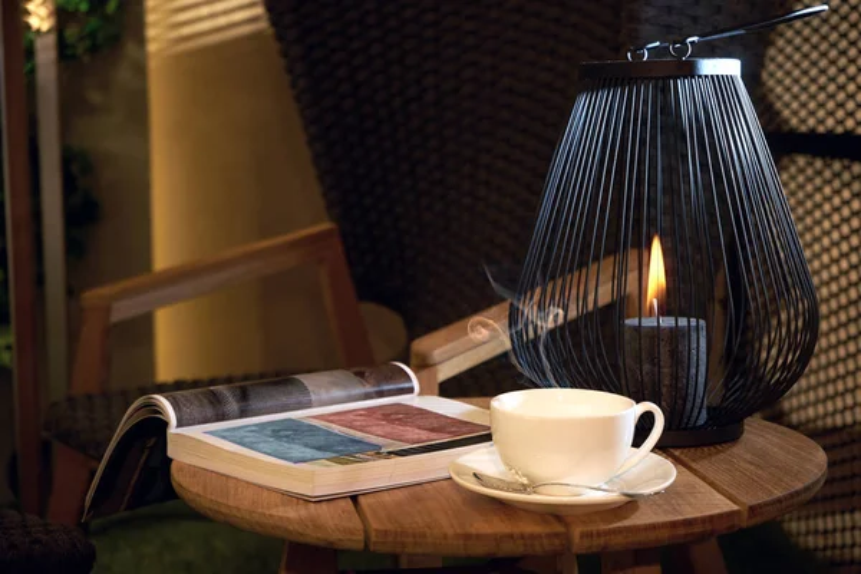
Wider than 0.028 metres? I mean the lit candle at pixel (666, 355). yes
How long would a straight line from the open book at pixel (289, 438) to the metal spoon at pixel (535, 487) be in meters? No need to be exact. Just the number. 0.2
